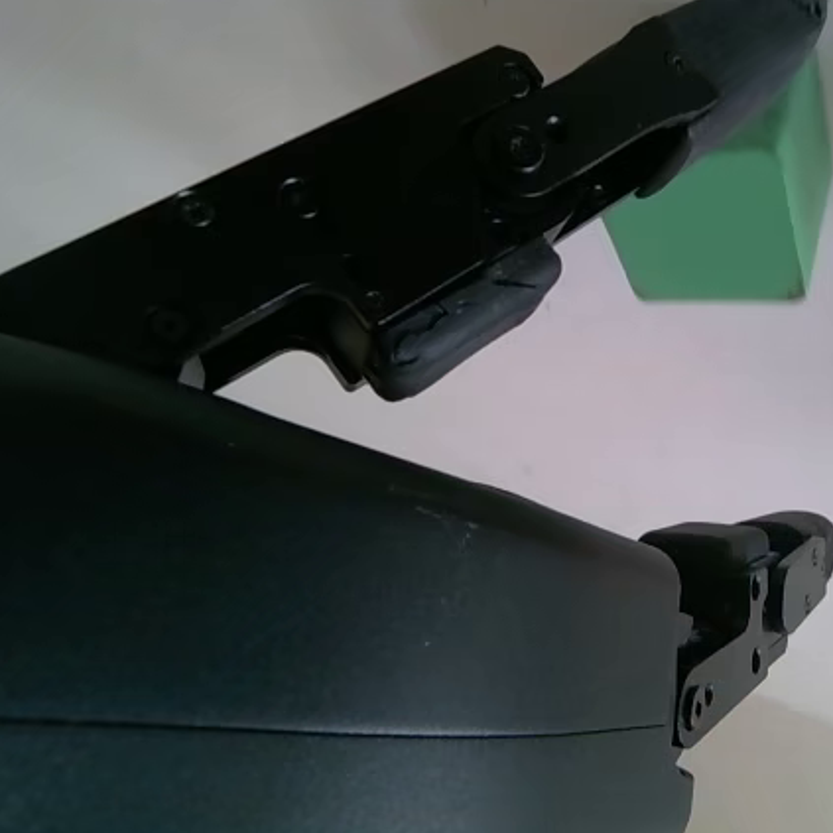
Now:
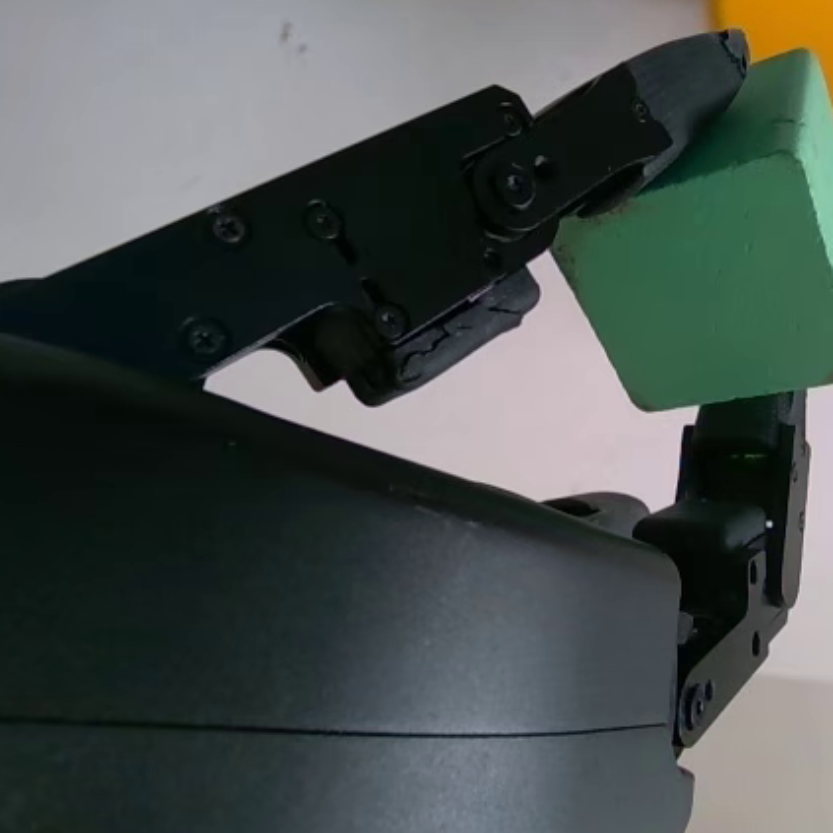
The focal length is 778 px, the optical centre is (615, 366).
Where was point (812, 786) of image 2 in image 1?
out of view
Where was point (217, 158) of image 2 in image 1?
[574, 297]
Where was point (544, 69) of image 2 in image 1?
out of view
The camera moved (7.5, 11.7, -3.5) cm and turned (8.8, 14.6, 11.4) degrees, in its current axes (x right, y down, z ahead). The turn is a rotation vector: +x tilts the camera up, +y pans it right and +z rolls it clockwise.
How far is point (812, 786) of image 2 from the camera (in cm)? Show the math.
Match in image 1: out of view, so can't triangulate
Depth by eye ≈ 75.3 cm
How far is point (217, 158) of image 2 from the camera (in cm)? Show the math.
Match in image 1: (574, 297)
Lens distortion: small
Without the rotation = (574, 297) rotated by (-8.8, -14.6, -11.4) degrees = (368, 447)
Shift in y = 447 − 158 = 289 px
Pixels from centre = 447 − 366 = 81 px
Depth = (focal length × move down − pixels from centre × move ahead) ÷ shift = (778 × 11.7 − 81 × (-3.5)) ÷ 289 = (9102.6 − (-283.5)) ÷ 289 = 9386.1 ÷ 289 = 32.5 cm
